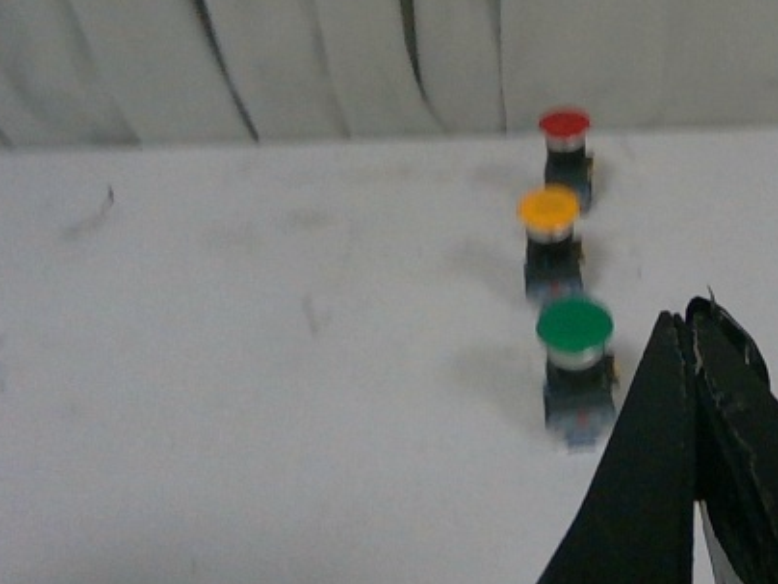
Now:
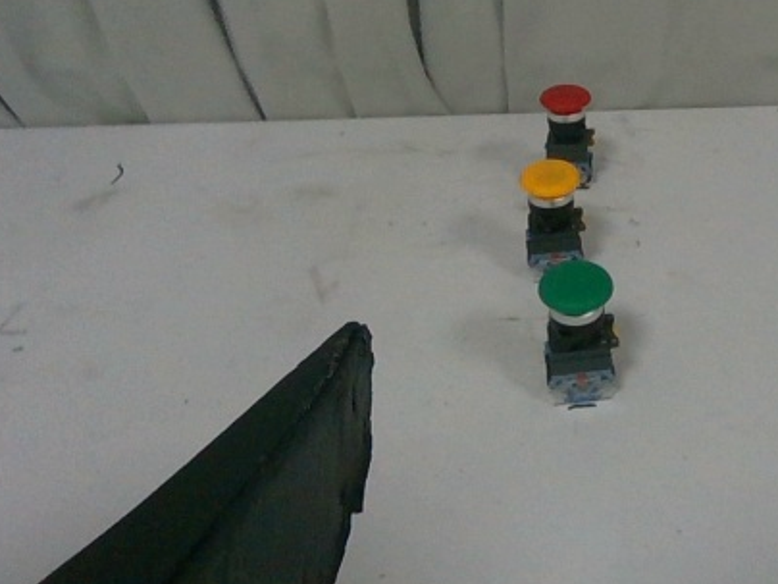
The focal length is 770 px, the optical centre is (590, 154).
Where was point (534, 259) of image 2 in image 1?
[532, 289]
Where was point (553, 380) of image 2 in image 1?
[552, 419]
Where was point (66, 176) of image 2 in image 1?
[55, 200]
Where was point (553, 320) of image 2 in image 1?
[552, 362]
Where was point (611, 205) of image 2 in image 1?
[611, 232]
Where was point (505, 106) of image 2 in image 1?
[503, 127]
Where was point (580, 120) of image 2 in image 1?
[579, 147]
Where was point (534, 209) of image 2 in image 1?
[532, 242]
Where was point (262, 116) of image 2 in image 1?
[256, 139]
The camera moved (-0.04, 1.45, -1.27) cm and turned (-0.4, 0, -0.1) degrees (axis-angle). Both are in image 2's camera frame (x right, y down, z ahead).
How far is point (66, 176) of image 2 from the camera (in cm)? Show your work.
Same point in image 1: (55, 200)
Lens distortion: small
With the camera's turn undone = (55, 200) rotated by (0.4, 0, 0.1) degrees = (55, 194)
Parallax in y = 194 - 176 = 18 px
Pixels from centre = 194 - 154 = 40 px
Depth = (focal length * move down - pixels from centre * move ahead) / parallax = (770 * 1.45 - 40 * (-1.27)) / 18 = (1116.5 - (-50.8)) / 18 = 1167.3 / 18 = 64.8 cm
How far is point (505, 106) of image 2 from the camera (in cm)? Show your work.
Same point in image 1: (503, 127)
Lens distortion: small
With the camera's turn undone = (503, 127) rotated by (0.4, 0, 0.1) degrees = (503, 121)
Parallax in y = 121 - 106 = 15 px
Pixels from centre = 121 - 154 = -33 px
Depth = (focal length * move down - pixels from centre * move ahead) / parallax = (770 * 1.45 - (-33) * (-1.27)) / 15 = (1116.5 - 41.91) / 15 = 1074.59 / 15 = 71.6 cm
